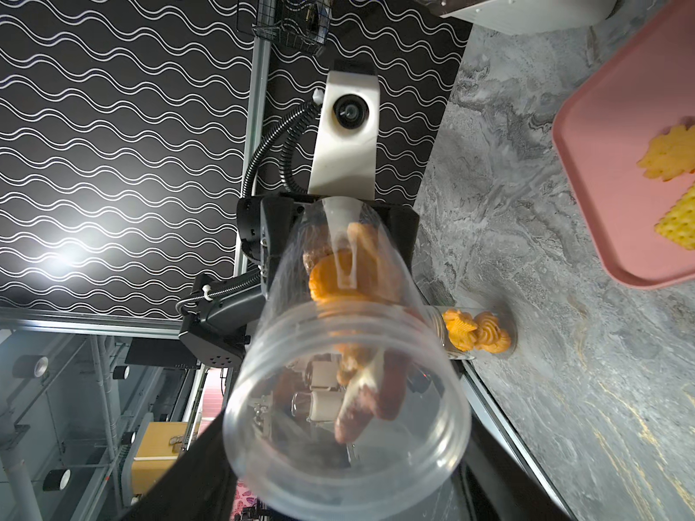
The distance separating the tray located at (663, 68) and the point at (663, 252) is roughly 0.157 m.
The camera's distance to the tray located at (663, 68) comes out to 0.263 m.
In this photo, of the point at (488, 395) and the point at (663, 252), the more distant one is the point at (488, 395).
